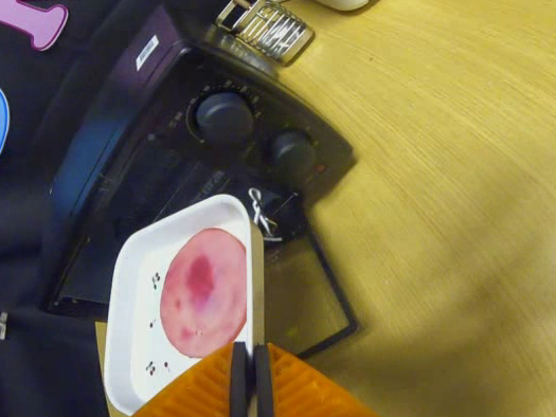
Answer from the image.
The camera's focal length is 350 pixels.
distance camera to the black toaster oven at pixel <162, 128> (cm) = 20.0
depth at point <333, 4> (cm) = 35.9
point <97, 210> z distance from camera (cm) = 22.8
sensor-to-point <437, 311> distance (cm) = 21.6
range delta point <280, 251> minus point <494, 416> (cm) = 19.1
Euclidean point <333, 4>–the black toaster oven at pixel <162, 128> (cm) = 31.8
point <57, 268> depth from viewpoint (cm) = 25.7
point <139, 44> depth value (cm) = 27.2
